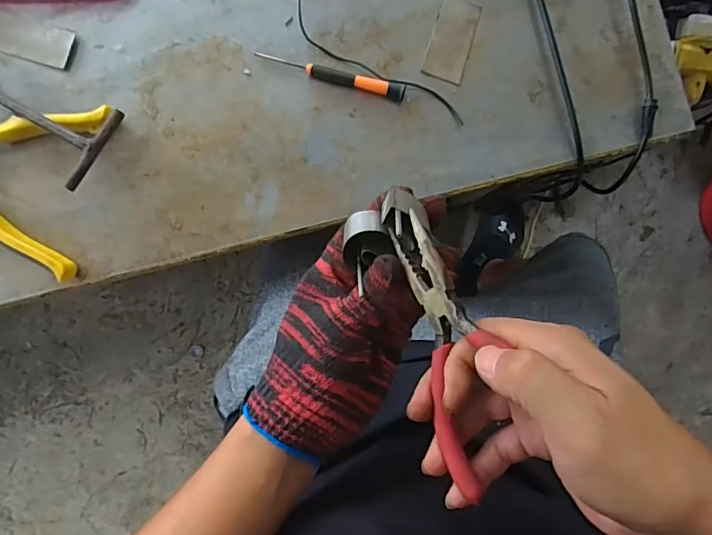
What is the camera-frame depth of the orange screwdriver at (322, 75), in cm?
48.1
